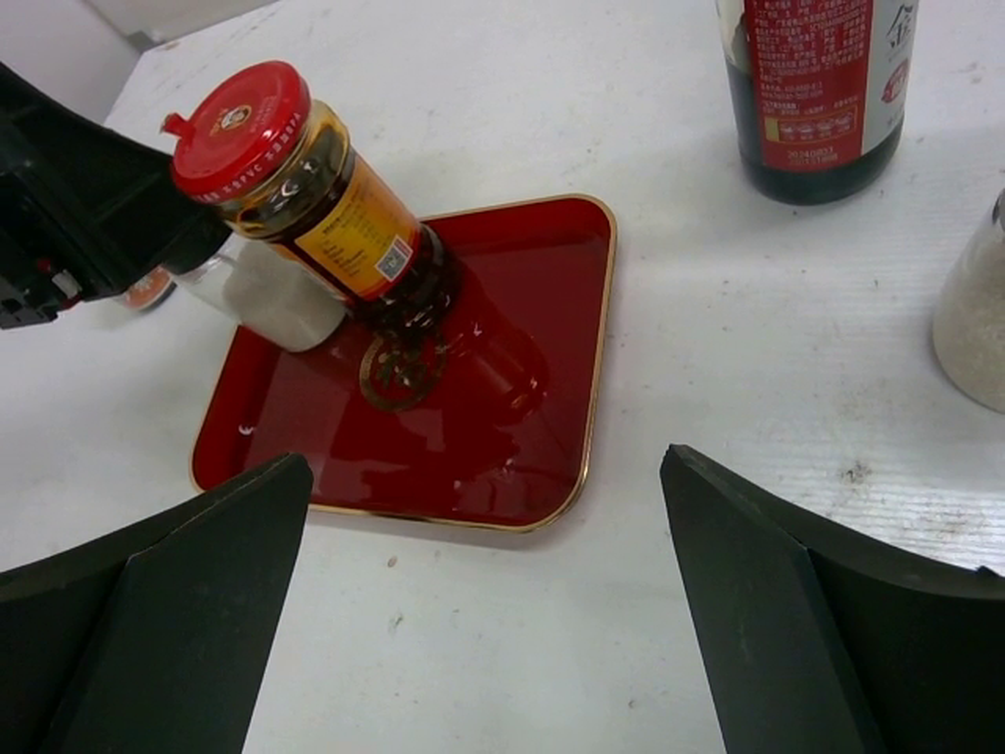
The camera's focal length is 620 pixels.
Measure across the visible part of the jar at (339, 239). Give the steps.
Physical size ≈ 13.9 cm
Endpoints: (208, 97), (422, 329)
Size in pixels = √((422 - 208)² + (329 - 97)²) = 316 px
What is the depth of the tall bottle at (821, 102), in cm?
22.4
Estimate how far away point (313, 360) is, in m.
0.366
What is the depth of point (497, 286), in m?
0.327
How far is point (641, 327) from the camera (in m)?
0.285
